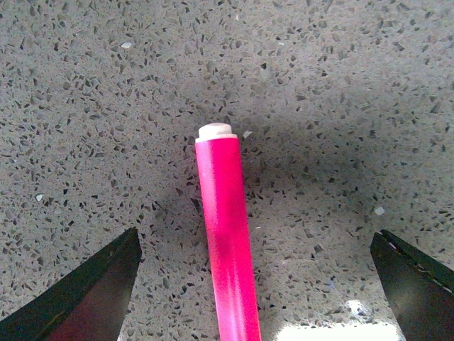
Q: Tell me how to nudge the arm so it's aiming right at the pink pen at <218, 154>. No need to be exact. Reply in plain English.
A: Shift 0 inches left and 1 inch up.
